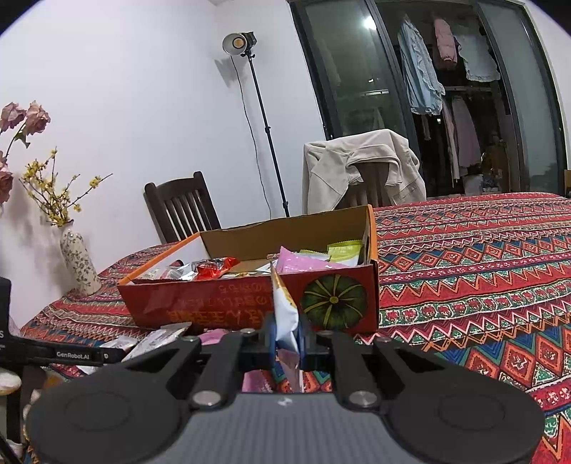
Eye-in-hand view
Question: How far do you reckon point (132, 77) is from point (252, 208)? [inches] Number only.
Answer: 44.2

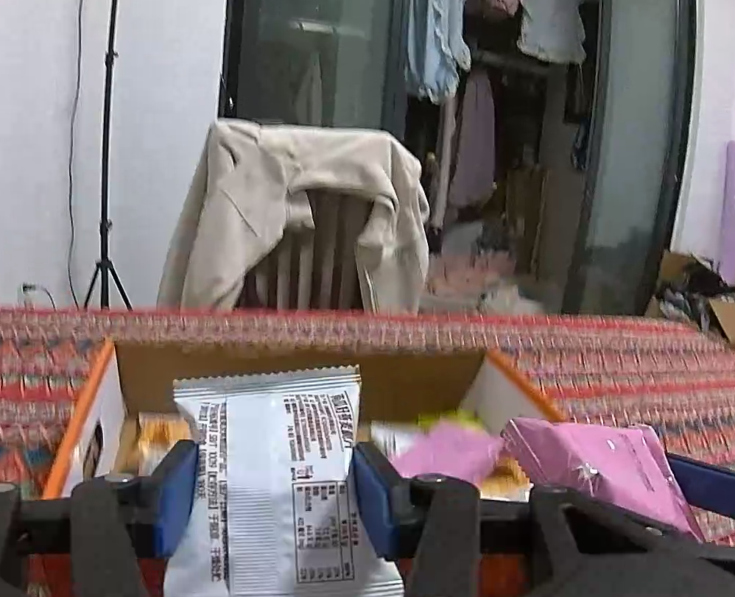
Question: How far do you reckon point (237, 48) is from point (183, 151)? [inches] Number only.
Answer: 17.2

